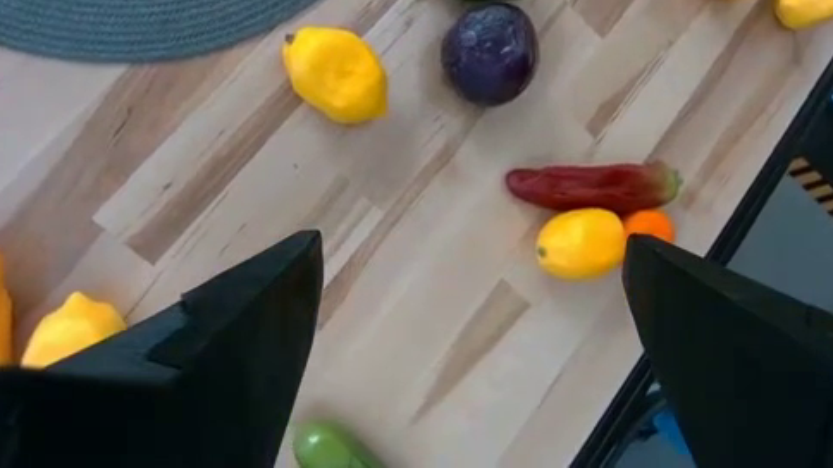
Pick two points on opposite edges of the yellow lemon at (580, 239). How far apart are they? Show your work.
True size ≈ 4.6 cm
Edges: (577, 210), (585, 278)
Size in pixels = √((585 - 577)² + (278 - 210)²) = 68 px
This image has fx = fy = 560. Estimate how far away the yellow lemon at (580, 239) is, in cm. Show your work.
Distance from the camera = focal length · true size / size in pixels = 560 · 4.6 / 68 = 37.9 cm
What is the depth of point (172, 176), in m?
0.33
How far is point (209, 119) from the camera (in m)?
0.34
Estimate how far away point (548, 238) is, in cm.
37.6
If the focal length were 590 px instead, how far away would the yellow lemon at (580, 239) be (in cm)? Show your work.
Distance from the camera = focal length · true size / size in pixels = 590 · 4.6 / 68 = 39.9 cm
